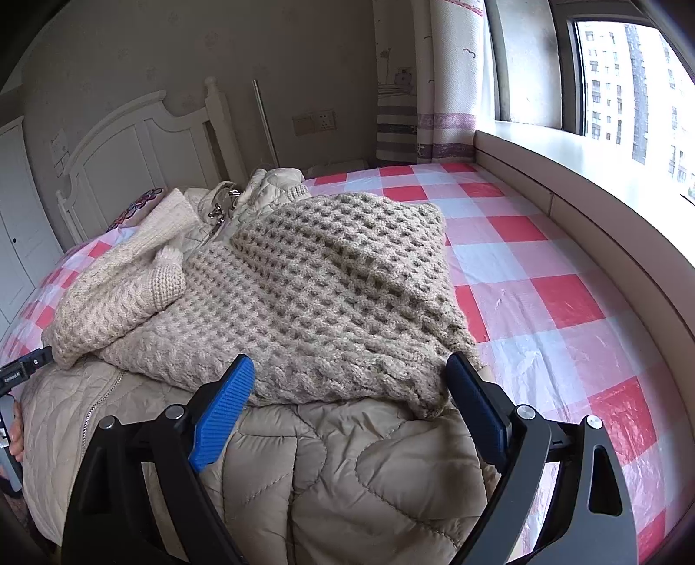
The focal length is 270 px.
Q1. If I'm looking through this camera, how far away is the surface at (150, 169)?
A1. The depth is 99.0 cm.

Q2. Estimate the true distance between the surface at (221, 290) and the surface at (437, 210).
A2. Roughly 19.6 cm.

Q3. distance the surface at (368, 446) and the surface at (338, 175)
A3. I get 45.2 cm.

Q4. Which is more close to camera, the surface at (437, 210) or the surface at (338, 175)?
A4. Should be the surface at (437, 210).

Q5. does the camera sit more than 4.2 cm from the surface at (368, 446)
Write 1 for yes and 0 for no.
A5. 1

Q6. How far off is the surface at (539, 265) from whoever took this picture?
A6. Estimated at 20.4 cm.

